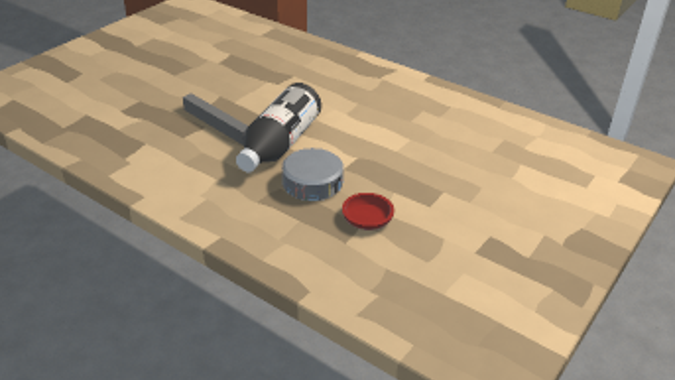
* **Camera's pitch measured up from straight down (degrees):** 52 deg
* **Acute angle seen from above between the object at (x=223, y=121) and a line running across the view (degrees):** 43 deg
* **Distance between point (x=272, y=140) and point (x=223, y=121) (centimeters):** 12.3 cm
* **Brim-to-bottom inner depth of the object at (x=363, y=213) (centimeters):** 1.2 cm
